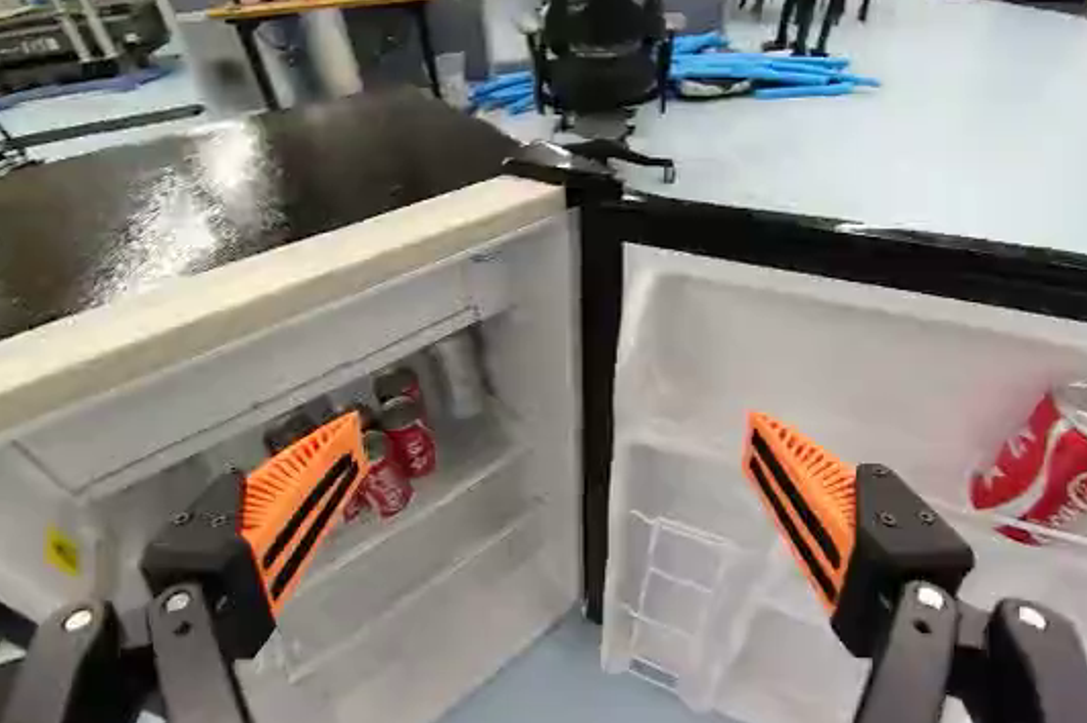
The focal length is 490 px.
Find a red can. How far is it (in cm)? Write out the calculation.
Location: (403, 425)
Edges: (394, 399), (426, 474)
Apparent size = √((426 − 394)² + (474 − 399)²) = 82 px
Physical size ≈ 10.5 cm
Depth = focal length × physical size ÷ apparent size = 490 × 10.5 ÷ 82 = 62.7 cm
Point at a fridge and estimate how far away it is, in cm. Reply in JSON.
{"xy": [626, 319], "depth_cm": 33.2}
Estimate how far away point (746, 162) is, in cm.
229.9
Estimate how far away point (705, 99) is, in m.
3.055
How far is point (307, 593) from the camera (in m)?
0.588
